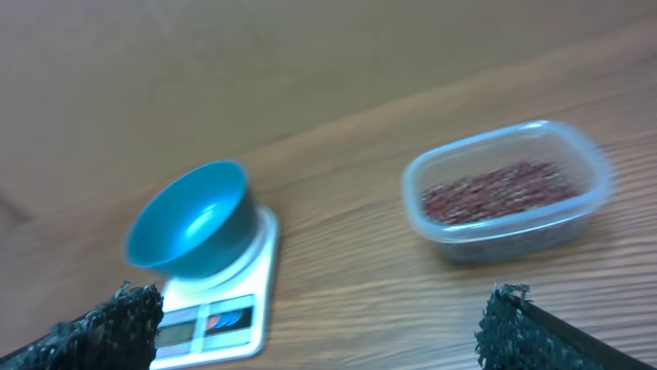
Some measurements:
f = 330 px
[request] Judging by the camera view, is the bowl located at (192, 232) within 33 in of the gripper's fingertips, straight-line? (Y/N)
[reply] Y
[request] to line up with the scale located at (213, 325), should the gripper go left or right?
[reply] Left
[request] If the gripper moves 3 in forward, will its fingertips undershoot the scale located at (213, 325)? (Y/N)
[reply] Y
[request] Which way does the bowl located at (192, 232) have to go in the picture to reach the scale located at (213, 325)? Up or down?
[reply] Down
